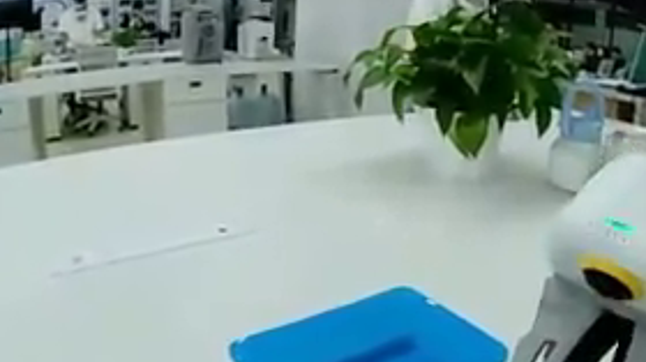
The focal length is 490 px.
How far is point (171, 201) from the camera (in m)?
0.710
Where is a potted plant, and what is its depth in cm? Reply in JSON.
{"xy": [490, 65], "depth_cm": 74.4}
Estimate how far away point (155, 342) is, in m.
0.387
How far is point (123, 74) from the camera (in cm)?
250.0
